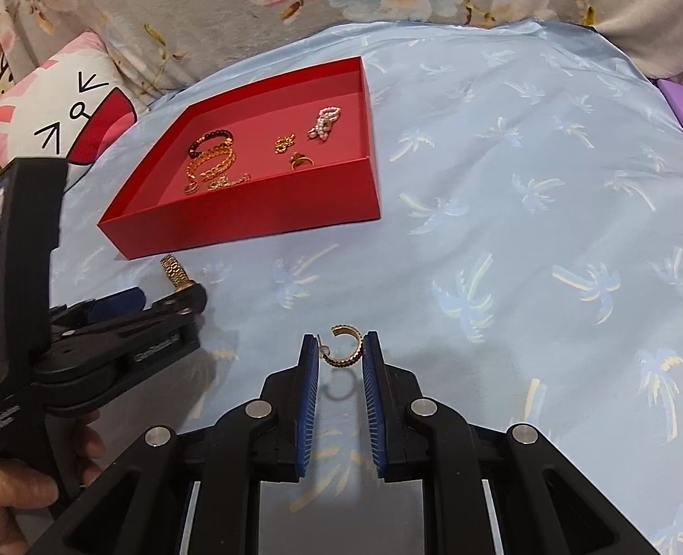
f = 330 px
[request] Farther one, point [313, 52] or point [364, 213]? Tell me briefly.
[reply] Point [313, 52] is deeper.
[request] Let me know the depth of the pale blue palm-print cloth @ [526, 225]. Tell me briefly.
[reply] Somewhere near 19.0 cm.
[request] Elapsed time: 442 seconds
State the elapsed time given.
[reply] 442 seconds
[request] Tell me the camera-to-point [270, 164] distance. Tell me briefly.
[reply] It's about 30.3 cm away.
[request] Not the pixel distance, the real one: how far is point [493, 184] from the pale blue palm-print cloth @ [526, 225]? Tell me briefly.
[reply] Somewhere around 4.6 cm.
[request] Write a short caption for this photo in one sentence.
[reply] A gripper holds a small piece of jewellery over a light blue sheet, near a red box of trinkets.
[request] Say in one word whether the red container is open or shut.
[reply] Open
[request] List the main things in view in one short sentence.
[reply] A red box with jewellery in it, a hoop-shaped piece between black gripper jaws, a second black gripper, a patterned cushion and a light blue cloth are in view.
